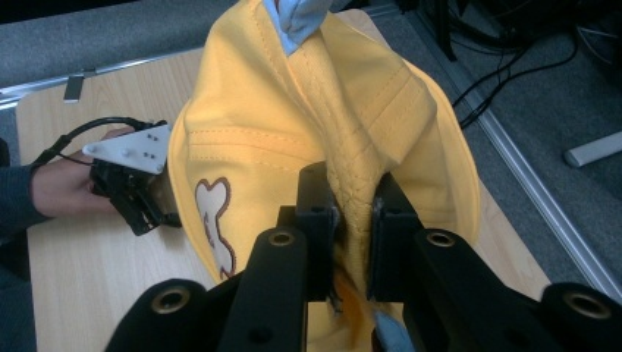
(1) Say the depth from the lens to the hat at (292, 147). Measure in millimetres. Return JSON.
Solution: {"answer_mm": 118}
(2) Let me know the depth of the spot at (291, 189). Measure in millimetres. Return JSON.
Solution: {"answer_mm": 116}
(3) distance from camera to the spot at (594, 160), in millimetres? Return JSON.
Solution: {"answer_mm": 1196}
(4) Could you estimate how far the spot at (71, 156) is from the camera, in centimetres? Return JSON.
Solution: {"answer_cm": 35.5}
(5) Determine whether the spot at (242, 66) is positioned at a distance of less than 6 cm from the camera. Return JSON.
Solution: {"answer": false}
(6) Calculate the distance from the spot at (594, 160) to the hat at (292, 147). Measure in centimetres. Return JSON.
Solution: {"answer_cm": 152.7}
